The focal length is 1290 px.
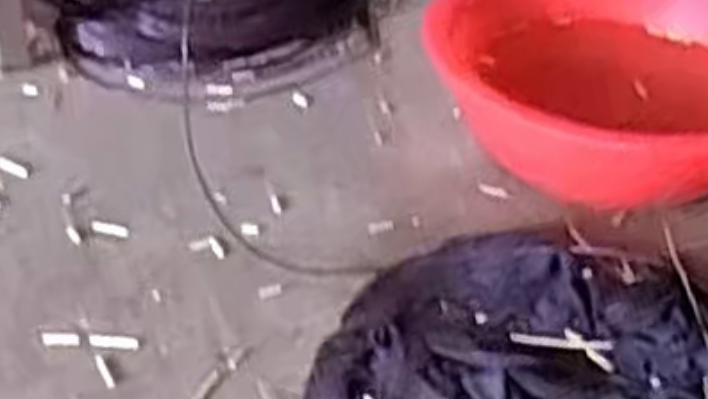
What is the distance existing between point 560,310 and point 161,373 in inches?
17.56

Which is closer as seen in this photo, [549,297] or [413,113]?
[549,297]

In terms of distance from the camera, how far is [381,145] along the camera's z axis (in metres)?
1.753

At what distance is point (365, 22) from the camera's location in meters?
2.077

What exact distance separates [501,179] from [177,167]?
16.50 inches

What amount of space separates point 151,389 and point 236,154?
0.474 meters

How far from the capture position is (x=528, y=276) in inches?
58.29

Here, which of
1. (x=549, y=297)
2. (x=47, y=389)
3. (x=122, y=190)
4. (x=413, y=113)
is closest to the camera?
(x=47, y=389)

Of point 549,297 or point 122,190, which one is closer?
point 549,297

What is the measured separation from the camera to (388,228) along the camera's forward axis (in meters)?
1.593

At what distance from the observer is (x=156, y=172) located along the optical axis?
65.80 inches

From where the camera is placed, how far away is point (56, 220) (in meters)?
1.563

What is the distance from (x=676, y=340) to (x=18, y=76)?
3.283 feet

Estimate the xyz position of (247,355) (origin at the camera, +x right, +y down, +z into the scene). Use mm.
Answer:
(-113, 165, 1373)

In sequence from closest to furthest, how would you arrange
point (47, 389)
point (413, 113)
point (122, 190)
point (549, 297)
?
point (47, 389), point (549, 297), point (122, 190), point (413, 113)

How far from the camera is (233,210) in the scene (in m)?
1.605

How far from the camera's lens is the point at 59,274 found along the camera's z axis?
4.875ft

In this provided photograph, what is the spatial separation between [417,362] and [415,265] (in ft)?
0.595

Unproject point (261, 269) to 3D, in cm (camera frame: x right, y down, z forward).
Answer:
(-10.6, 8.1, 150.1)

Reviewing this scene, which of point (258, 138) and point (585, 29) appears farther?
point (585, 29)

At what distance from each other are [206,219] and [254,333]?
231 millimetres

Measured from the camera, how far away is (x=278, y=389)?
4.342 feet

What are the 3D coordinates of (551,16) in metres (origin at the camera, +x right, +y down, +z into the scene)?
(0.309, -0.285, 2.022)
